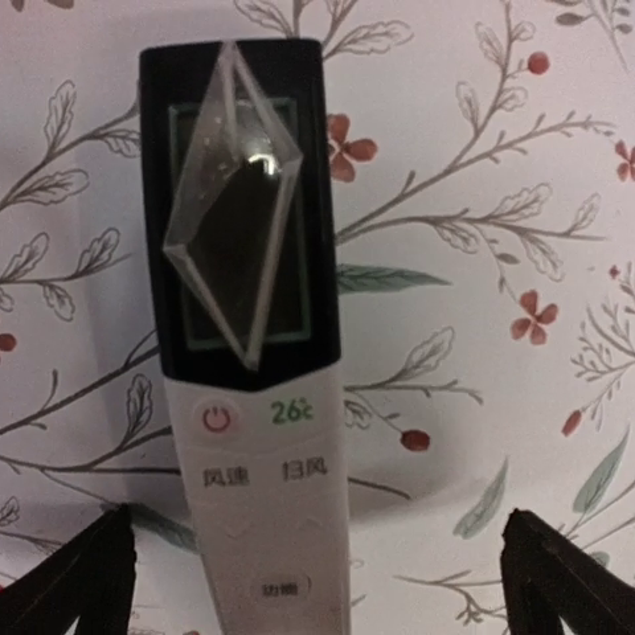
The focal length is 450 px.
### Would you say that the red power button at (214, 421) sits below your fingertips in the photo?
No.

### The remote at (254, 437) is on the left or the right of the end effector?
Left, as far as I can tell.

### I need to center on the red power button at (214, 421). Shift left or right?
From what I can see, left.

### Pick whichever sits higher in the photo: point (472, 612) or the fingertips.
In the photo, the fingertips appear higher than point (472, 612).

